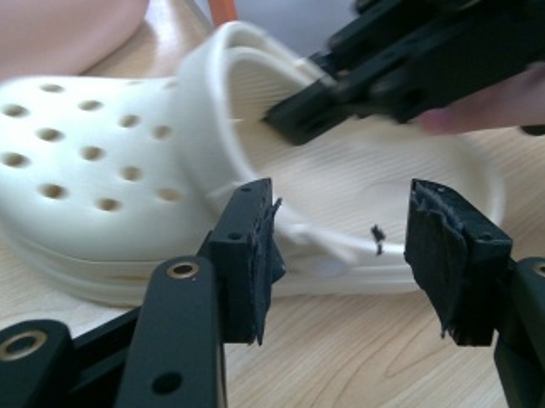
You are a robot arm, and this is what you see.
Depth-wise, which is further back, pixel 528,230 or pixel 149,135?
pixel 528,230
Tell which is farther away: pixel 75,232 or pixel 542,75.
pixel 75,232
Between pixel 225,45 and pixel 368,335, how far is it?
approx. 166 millimeters
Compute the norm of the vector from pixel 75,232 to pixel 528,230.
approx. 283 millimeters
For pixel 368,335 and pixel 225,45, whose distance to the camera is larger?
pixel 368,335
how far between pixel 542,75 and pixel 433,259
approx. 96 millimeters
